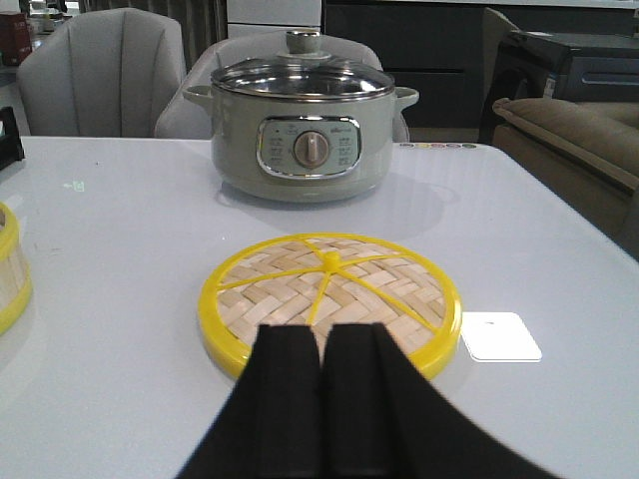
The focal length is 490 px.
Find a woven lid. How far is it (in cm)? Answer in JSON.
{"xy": [318, 279], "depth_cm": 40.4}
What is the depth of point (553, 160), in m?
1.369
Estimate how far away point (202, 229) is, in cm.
56.3
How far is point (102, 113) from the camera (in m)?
1.480
